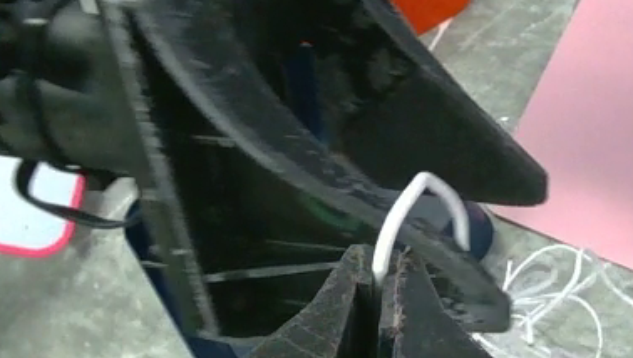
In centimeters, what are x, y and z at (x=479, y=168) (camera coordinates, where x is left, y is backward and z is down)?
(-5.4, -23.3, -0.4)

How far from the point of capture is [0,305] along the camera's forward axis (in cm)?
62.9

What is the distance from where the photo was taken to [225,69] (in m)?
0.17

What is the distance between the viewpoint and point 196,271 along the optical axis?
18.7 cm

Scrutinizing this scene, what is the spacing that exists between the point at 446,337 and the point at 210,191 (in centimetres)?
10.2

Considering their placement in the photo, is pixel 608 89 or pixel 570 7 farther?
pixel 570 7

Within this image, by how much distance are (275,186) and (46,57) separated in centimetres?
7.9

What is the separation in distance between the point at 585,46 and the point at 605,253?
0.14 m

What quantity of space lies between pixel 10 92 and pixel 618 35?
36.3 cm

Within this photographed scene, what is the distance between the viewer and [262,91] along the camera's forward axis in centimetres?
17.2

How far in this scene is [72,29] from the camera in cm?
20.8

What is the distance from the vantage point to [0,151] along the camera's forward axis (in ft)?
0.78

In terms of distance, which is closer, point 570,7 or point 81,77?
point 81,77

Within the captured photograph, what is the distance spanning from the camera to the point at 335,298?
0.11 metres

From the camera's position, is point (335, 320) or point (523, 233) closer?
point (335, 320)

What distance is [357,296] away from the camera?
0.363 ft

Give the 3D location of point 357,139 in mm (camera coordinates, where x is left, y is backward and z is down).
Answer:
(-15, -246, -13)

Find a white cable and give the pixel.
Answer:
(417, 189)
